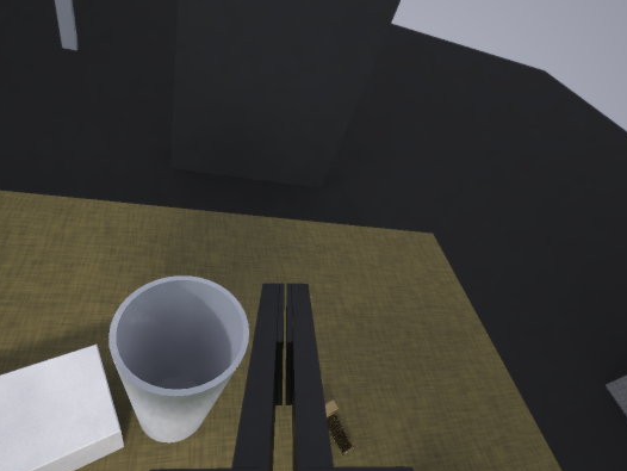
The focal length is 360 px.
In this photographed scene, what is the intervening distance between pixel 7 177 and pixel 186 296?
1.288 metres

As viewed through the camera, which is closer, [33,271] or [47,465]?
[47,465]

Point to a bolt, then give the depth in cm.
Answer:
[335,428], 26.8 cm

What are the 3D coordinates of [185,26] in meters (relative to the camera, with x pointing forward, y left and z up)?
(1.050, 0.368, 0.597)

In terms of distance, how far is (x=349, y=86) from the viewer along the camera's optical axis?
1.281 m

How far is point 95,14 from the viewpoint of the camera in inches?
82.21

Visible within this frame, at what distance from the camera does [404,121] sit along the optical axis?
2410 mm

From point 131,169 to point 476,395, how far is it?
4.345ft

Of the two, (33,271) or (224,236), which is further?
(224,236)

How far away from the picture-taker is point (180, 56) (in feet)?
3.623

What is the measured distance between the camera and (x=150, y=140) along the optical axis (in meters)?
1.465

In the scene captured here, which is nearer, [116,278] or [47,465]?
[47,465]

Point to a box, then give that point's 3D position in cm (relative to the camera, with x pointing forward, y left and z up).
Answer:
(12, 437), at (18.7, 16.2, -10.8)

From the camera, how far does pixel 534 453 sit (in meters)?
0.321

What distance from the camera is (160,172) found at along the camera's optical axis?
1352 mm

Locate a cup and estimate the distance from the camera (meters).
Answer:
[177, 352], 0.245 meters

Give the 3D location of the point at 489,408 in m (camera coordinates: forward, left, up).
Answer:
(0.339, -0.162, -0.160)

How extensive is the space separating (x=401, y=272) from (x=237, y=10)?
0.973 meters

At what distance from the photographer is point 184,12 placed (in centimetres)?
102.5

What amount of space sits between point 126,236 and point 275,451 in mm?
232
